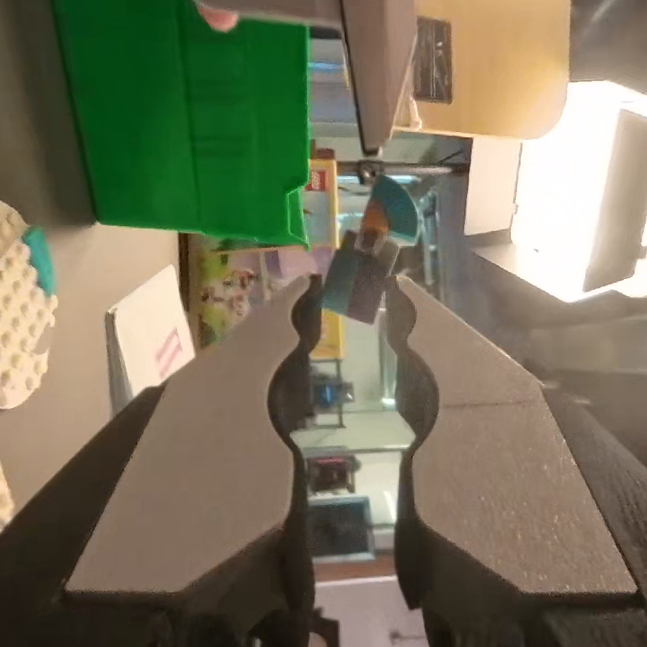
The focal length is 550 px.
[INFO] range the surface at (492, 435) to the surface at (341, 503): 2.232m
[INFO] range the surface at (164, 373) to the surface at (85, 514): 0.297m
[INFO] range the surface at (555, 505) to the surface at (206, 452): 0.050m
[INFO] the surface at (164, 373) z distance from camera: 0.364m
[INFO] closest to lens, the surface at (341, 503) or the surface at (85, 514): The surface at (85, 514)
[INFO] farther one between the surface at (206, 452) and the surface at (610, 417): The surface at (610, 417)
